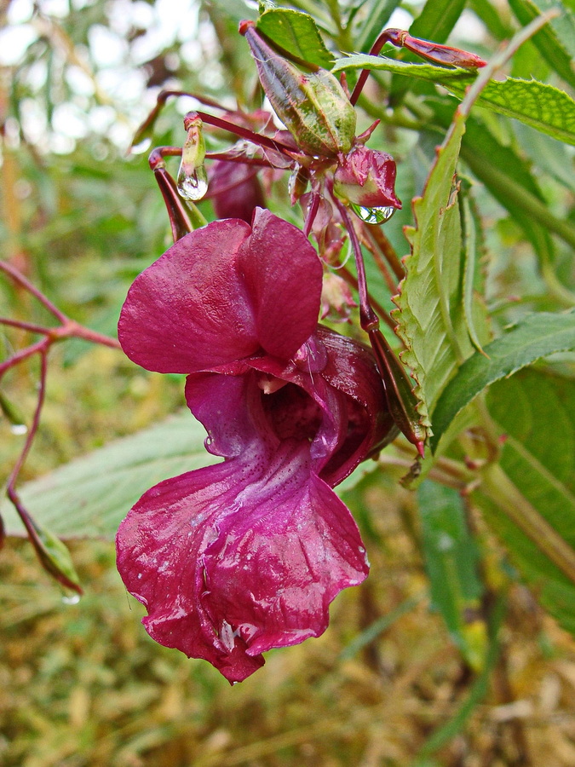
estimated width of the glossy petal at (242,534): 1.9 cm
the glossy petal at (242,534) camera distance: 8.3 cm
viewer distance to the green leaf at (435,281): 9.2 cm
est. length of the upper hood petal at (205,288): 1.7 cm
